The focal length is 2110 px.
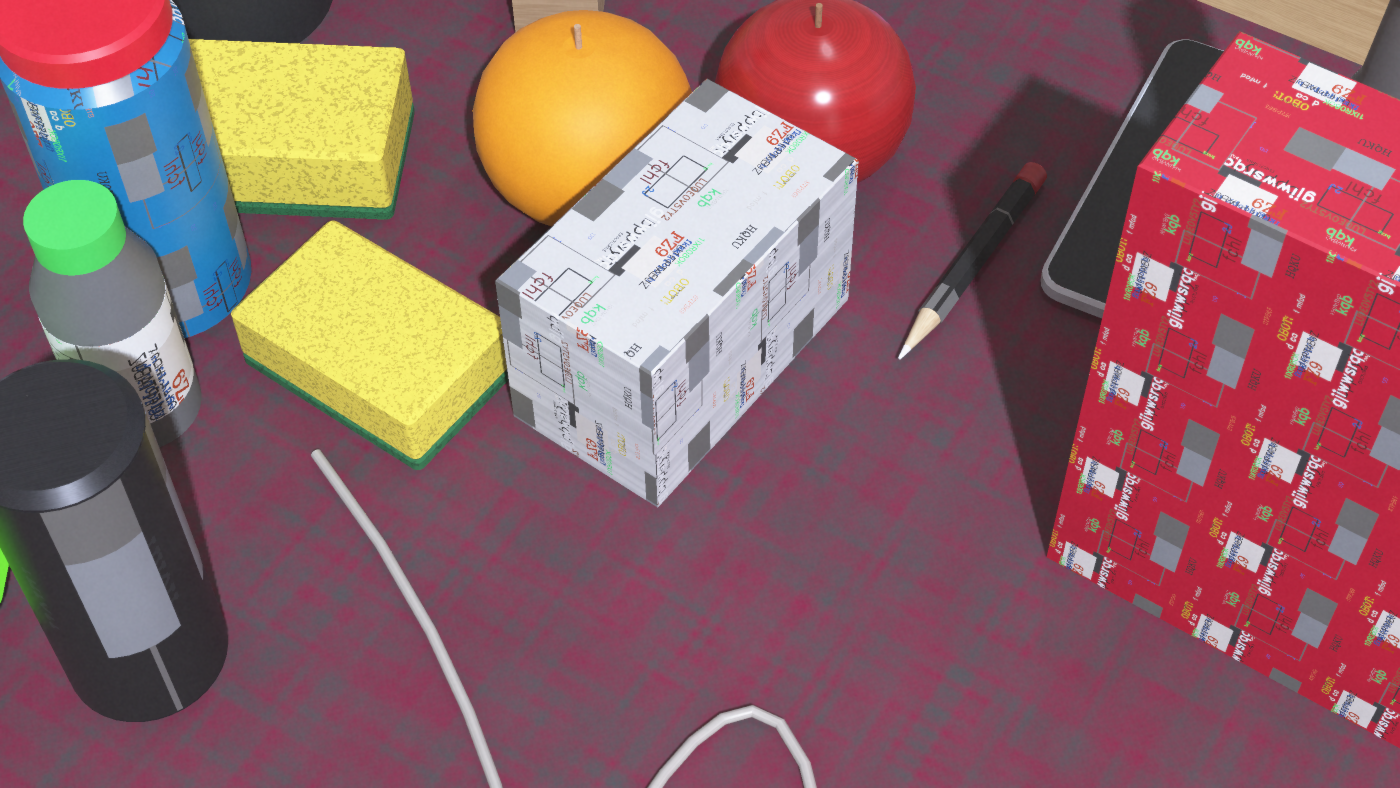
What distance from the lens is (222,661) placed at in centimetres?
69.7

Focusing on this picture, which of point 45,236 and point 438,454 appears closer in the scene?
point 45,236

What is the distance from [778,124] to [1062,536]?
6.84 inches

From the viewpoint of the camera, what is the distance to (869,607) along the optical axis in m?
0.714

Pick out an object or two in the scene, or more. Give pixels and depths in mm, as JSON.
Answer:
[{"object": "sponge", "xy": [309, 125], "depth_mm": 800}, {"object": "pencil", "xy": [976, 253], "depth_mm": 794}]

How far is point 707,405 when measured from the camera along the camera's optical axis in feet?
2.391

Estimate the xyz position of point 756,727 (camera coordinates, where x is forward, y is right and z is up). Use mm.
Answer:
(688, 18, -109)

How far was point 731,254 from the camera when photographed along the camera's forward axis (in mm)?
705

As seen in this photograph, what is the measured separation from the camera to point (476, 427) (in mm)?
760

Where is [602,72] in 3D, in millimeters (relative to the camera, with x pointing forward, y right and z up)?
(760, -35, 116)

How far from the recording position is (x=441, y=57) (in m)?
0.872

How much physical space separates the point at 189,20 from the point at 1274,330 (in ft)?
1.547

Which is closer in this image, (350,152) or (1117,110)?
(350,152)

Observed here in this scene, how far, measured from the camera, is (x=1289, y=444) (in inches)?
23.93

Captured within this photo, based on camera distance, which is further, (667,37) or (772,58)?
(667,37)

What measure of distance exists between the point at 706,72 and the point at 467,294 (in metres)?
0.148

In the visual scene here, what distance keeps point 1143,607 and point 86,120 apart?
385mm

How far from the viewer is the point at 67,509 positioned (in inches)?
23.12
